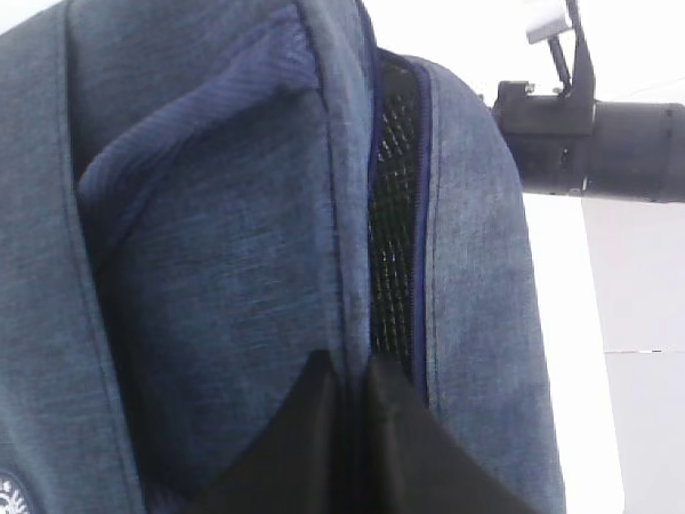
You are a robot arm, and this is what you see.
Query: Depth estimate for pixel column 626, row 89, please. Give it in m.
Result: 0.859 metres
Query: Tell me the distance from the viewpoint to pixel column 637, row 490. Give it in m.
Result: 0.990 metres
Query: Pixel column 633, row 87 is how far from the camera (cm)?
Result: 85.4 centimetres
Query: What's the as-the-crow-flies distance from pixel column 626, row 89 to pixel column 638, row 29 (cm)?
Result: 17.3 centimetres
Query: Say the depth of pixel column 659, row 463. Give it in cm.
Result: 98.3 centimetres
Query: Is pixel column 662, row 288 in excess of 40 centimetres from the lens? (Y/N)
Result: Y
